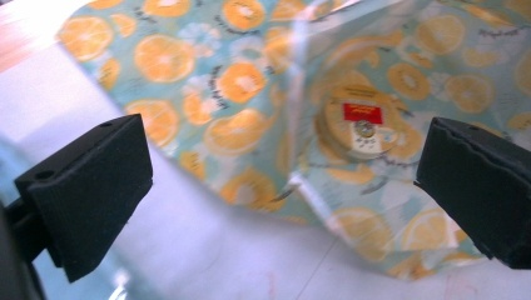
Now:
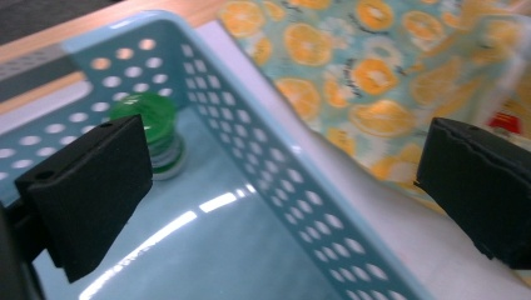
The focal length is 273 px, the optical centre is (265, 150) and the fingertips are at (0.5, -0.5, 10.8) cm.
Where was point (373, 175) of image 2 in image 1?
[223, 200]
